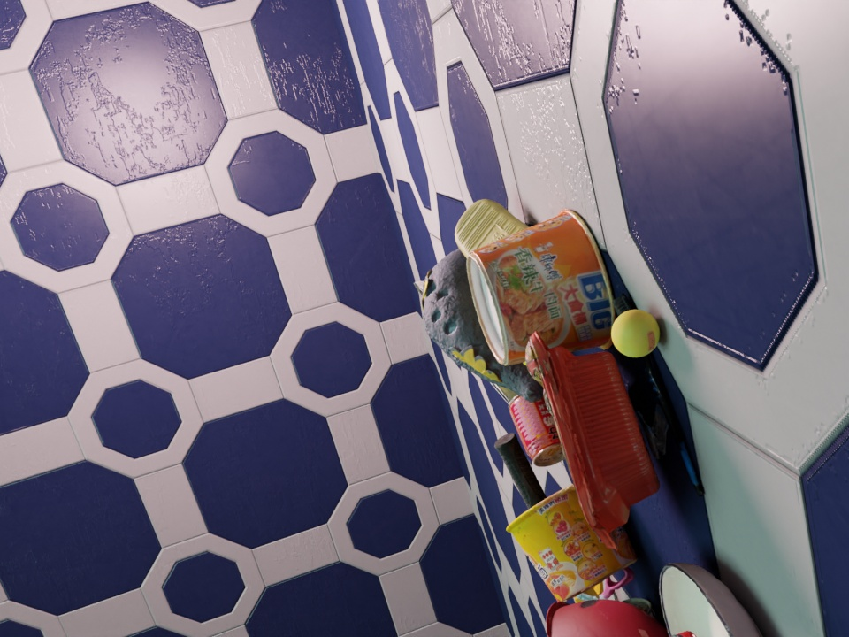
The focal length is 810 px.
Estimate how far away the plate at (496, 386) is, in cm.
123.8
